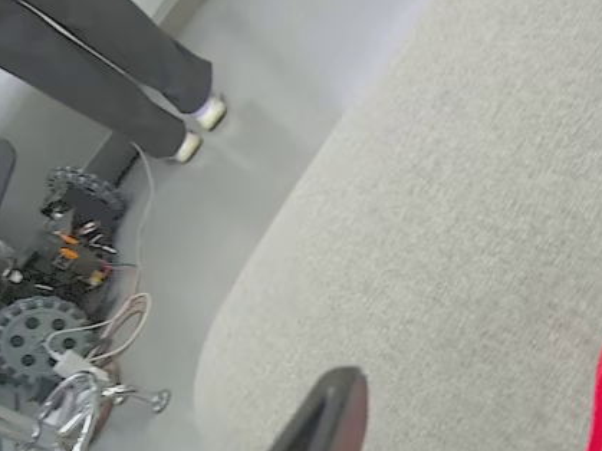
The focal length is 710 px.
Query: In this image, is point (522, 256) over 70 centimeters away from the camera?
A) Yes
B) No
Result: B
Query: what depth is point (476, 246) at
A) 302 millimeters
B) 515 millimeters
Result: A
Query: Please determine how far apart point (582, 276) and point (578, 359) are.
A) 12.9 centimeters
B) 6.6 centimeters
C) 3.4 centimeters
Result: C
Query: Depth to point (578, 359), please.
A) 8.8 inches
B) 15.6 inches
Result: A
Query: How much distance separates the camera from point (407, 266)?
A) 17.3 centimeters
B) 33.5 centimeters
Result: B
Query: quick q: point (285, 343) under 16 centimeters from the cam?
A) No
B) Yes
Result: A
